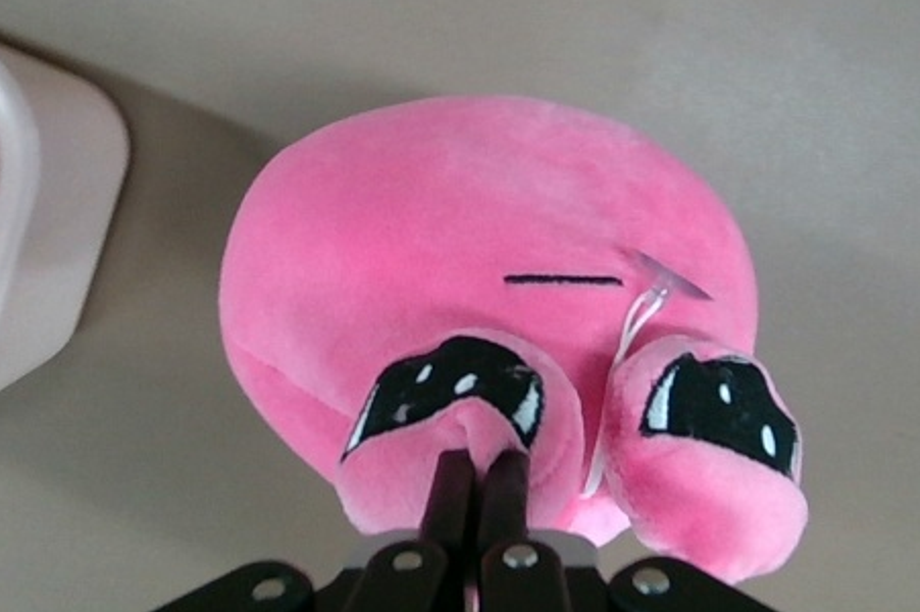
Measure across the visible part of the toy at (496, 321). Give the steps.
Actual size ≈ 15.3 cm
Endpoints: (222, 285), (751, 356)
Size in pixels = √((751 - 222)² + (356 - 285)²) = 534 px
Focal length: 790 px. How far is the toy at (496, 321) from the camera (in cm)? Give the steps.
Distance from the camera = focal length · actual size / size in pixels = 790 · 15.3 / 534 = 22.6 cm
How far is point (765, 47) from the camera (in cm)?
47.4
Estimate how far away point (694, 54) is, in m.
0.476
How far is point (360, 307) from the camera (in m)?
0.213
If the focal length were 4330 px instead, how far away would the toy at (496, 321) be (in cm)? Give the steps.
Distance from the camera = focal length · actual size / size in pixels = 4330 · 15.3 / 534 = 124.1 cm
